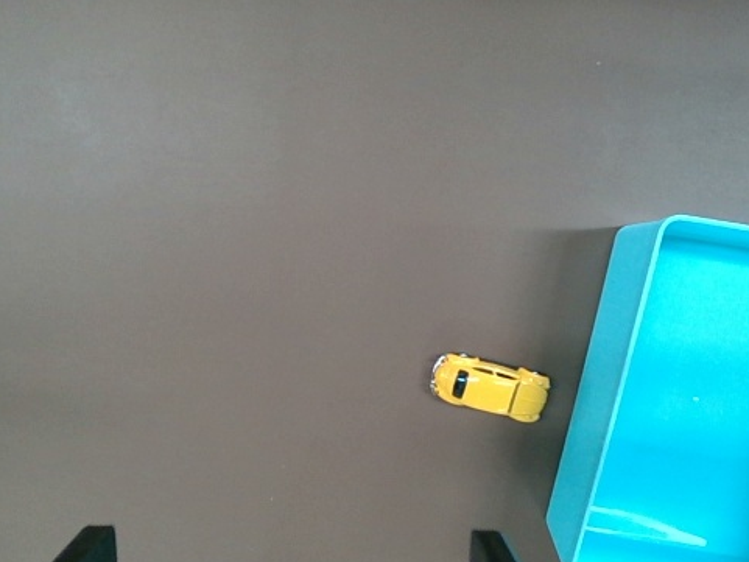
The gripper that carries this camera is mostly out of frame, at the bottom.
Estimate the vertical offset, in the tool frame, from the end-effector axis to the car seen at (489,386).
40 mm down
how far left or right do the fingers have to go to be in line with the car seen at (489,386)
150 mm to the right
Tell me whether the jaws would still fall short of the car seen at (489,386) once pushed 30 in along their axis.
no
